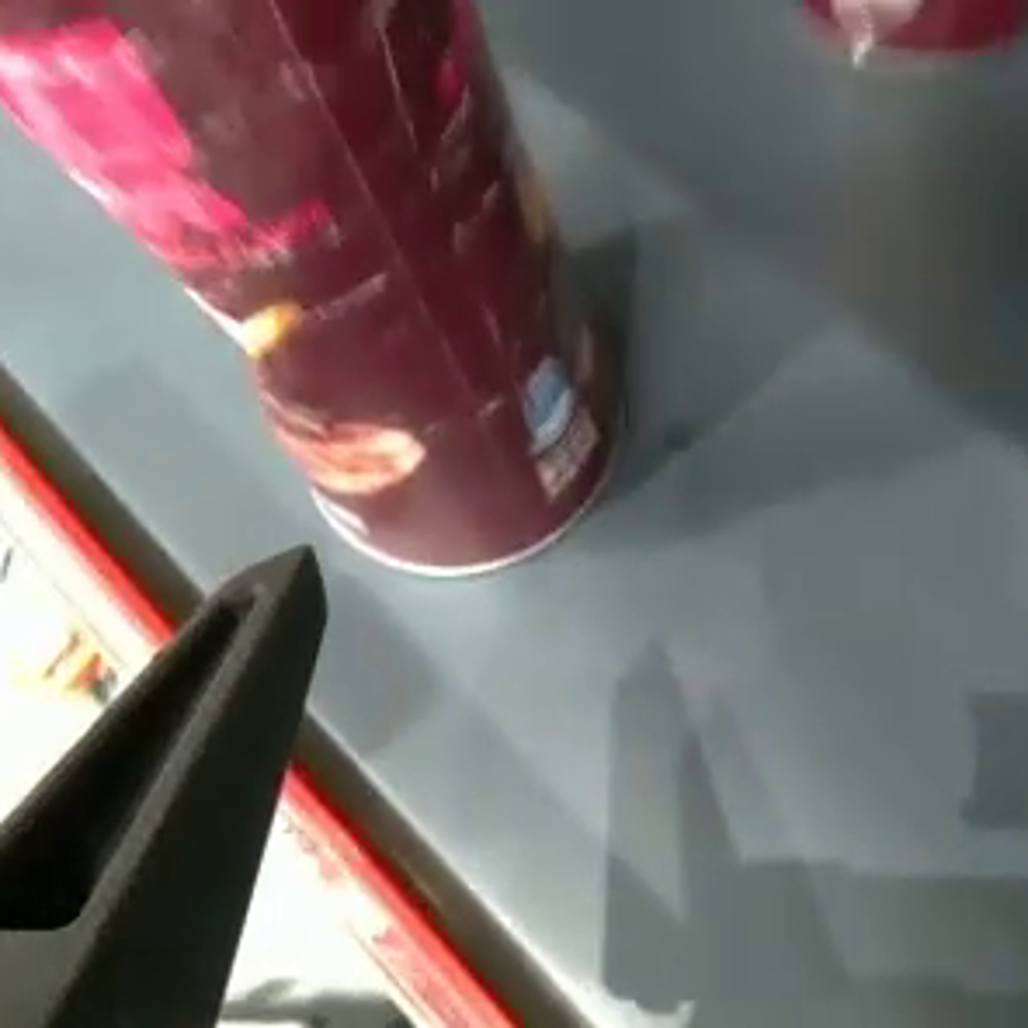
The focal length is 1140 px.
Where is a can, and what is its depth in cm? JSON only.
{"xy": [279, 133], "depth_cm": 12.7}
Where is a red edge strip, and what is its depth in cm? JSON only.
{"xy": [439, 988], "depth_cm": 21.8}
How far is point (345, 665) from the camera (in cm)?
23.9
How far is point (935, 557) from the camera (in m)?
0.238
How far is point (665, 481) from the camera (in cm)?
24.9
